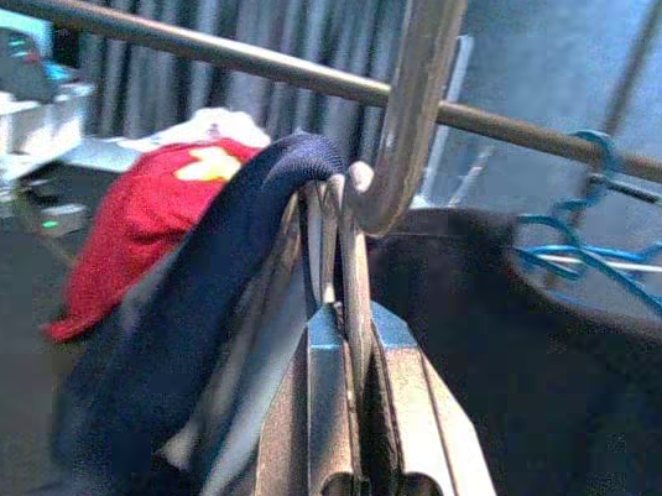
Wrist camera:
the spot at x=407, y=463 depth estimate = 6.6 centimetres
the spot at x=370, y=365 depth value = 8.4 centimetres
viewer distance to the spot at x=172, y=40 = 34.1 centimetres
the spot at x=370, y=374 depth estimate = 8.3 centimetres
